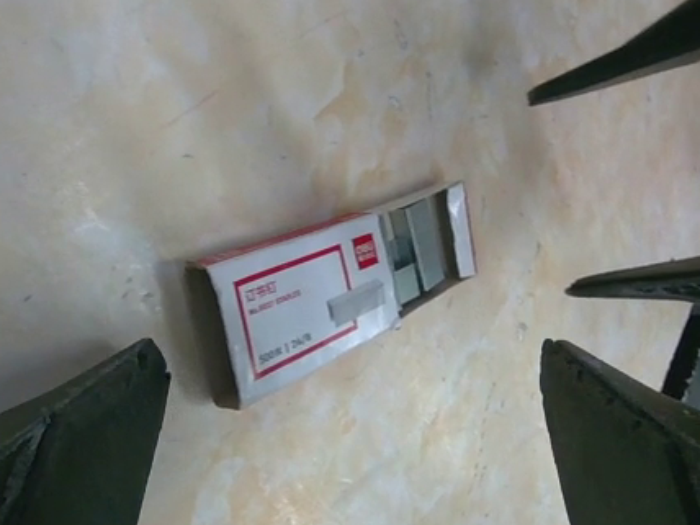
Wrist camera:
Query: How far into the scene is the small box at <296, 298>, counting from the camera?
A. 15.0 in
B. 7.0 in
Result: B. 7.0 in
Query: Tell me the sideways offset of the small box at <296, 298> relative to the end effector.
Result: Left by 0.6 in.
